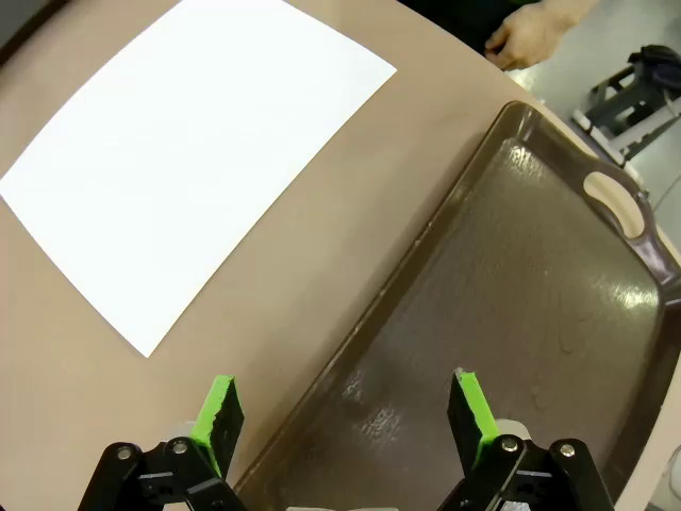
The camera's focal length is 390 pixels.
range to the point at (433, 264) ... 26.3 cm
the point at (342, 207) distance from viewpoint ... 26.8 cm
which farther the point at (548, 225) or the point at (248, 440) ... the point at (548, 225)
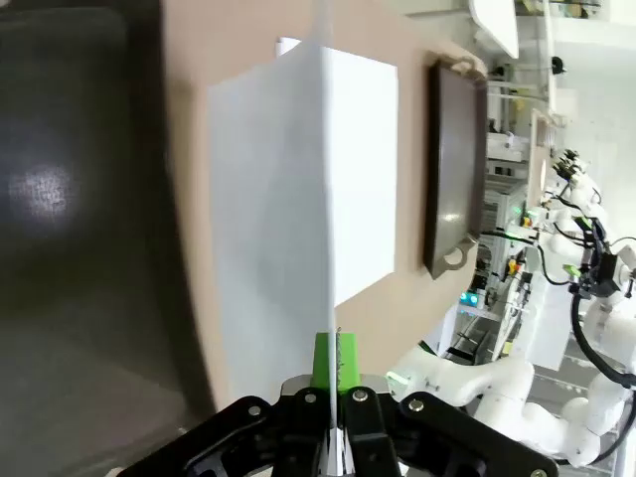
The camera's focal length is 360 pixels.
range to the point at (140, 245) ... 23.4 cm
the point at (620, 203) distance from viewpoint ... 341.1 cm
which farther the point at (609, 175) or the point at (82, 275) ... the point at (609, 175)
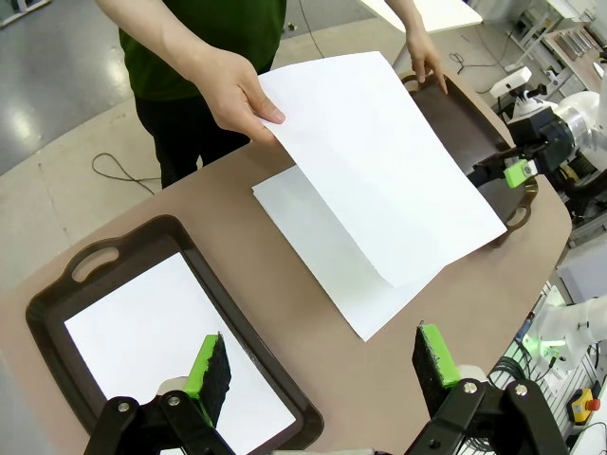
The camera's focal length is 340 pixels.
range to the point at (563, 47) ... 130.5 cm
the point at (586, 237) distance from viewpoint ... 178.9 cm
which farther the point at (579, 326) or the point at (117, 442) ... the point at (579, 326)
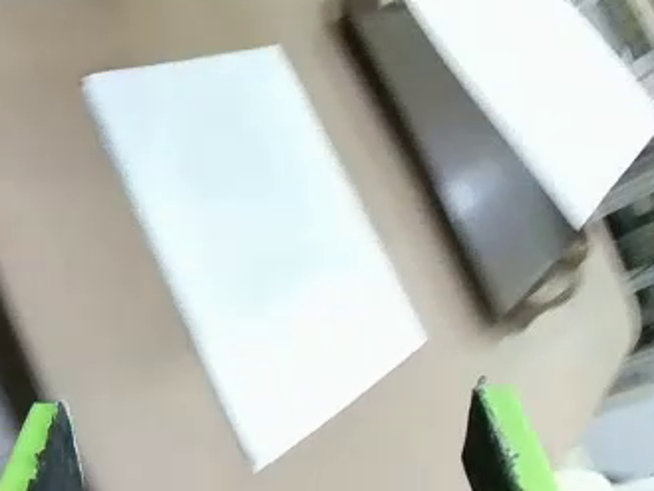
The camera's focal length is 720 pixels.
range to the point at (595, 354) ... 87.0 cm
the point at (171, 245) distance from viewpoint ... 48.8 cm
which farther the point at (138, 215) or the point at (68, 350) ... the point at (138, 215)
